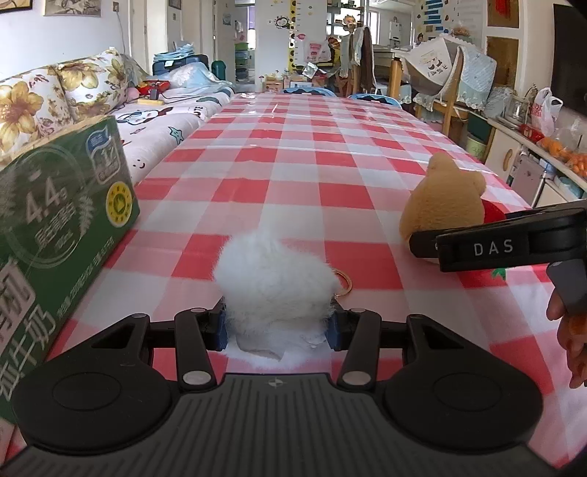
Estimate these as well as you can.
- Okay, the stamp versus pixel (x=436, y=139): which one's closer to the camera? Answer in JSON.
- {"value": null}
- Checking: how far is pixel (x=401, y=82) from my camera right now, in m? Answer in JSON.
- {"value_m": 1.680}
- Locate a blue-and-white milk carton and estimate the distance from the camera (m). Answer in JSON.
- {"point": null, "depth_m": null}
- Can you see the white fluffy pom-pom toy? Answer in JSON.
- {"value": true}
